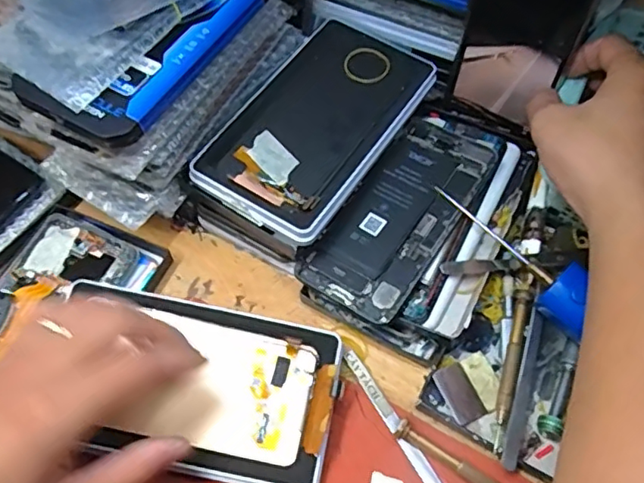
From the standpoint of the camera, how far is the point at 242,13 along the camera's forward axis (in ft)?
1.203

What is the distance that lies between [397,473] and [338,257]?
141 mm

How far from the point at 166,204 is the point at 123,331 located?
13.0 cm

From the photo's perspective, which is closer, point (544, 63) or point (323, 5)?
point (544, 63)

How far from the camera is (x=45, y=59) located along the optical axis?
13.12 inches

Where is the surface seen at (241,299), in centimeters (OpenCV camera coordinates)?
(-5.7, 4.1, 40.7)

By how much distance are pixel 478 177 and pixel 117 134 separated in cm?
24.0

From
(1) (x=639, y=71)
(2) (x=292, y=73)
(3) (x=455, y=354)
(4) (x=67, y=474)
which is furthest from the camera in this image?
(2) (x=292, y=73)

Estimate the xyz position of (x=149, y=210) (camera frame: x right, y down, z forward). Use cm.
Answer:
(-11.9, -2.1, 40.0)

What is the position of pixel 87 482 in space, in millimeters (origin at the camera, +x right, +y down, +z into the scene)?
(-111, 115, 274)

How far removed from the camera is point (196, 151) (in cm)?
39.5

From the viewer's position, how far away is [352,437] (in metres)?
0.355

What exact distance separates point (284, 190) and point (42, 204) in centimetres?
18.7

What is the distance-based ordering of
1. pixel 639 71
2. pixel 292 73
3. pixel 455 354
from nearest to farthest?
pixel 639 71, pixel 455 354, pixel 292 73

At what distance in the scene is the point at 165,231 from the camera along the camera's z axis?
43.0cm

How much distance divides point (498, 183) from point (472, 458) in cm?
18.8

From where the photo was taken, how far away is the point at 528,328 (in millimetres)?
375

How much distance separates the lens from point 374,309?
0.371m

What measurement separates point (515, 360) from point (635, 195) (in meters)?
0.127

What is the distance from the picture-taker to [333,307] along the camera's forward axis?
40.0 centimetres

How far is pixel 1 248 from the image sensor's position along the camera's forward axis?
414 millimetres

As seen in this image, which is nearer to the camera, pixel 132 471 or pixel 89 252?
pixel 132 471
